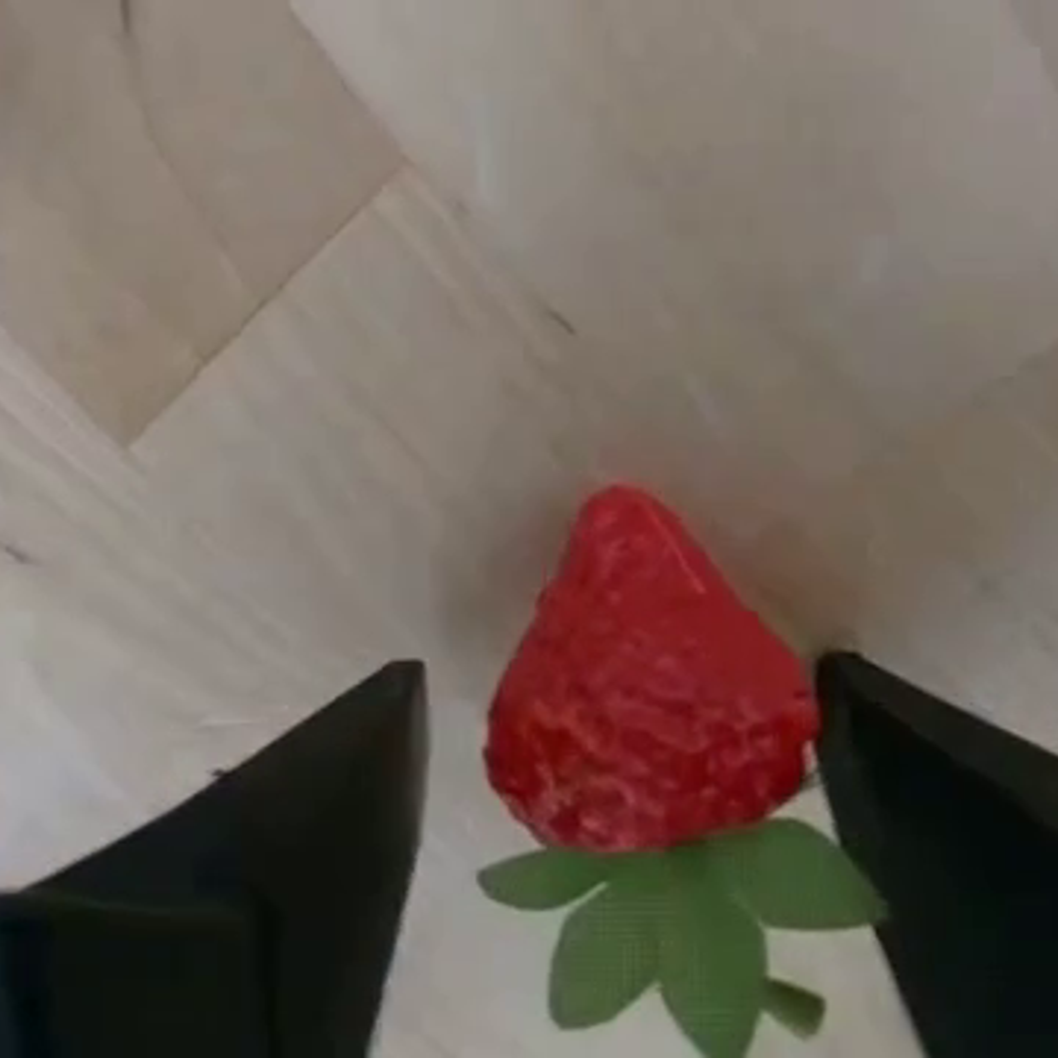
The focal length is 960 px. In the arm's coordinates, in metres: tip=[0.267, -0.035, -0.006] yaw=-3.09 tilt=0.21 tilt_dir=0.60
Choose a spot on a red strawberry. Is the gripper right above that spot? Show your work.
Red strawberry: at (650, 709)
Going straight down, the gripper lands at: (618, 697)
Error right in the image ~ 0.005 m
Error up in the image ~ 0.011 m
Image right, in the arm's axes = (cos(yaw), sin(yaw)) = (cos(-3.09), sin(-3.09)) = (-0.999, -0.052)
Image up, in the arm's axes = (-sin(yaw), cos(yaw)) = (0.052, -0.999)
Move = error right * image right + error up * image up = 0.005 * (-0.999, -0.052) + 0.011 * (0.052, -0.999) = (-0.004, -0.011) m
Goal = tip + move = (0.267, -0.035) + (-0.004, -0.011) = (0.263, -0.046) m
Distance to move = sqrt((-0.004)**2 + (-0.011)**2) = 0.012 m
Lined up (within 0.02 m)? 0.012 < 0.02, so yes
